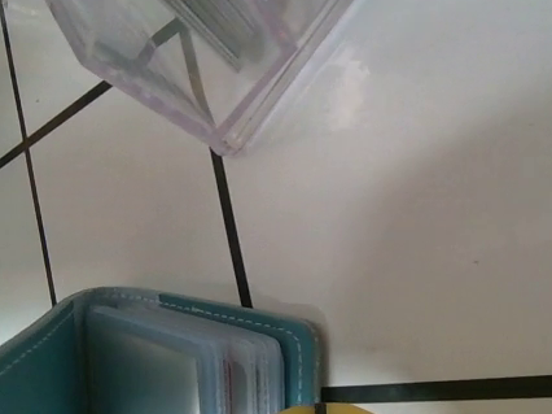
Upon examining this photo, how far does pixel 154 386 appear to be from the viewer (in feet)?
0.392

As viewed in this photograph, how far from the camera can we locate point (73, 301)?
144 mm

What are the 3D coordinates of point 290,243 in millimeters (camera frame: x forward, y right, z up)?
(120, 4, -9)

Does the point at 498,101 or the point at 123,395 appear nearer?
the point at 498,101

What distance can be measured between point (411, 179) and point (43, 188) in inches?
5.85

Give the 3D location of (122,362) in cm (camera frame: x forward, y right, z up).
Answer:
(12.9, -3.9, -3.9)

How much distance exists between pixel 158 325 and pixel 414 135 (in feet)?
0.240

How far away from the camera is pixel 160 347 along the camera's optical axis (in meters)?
0.118

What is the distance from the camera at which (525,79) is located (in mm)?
86

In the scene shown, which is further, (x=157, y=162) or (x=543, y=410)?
(x=157, y=162)

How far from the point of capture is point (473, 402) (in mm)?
92

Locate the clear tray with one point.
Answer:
(241, 123)

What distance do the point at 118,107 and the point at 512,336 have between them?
0.425ft

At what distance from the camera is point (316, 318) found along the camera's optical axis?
0.379 feet

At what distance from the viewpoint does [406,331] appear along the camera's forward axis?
0.101m

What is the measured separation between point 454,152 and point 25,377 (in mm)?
105

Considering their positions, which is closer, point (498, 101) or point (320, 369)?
point (498, 101)

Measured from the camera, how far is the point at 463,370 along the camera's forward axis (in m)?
0.093
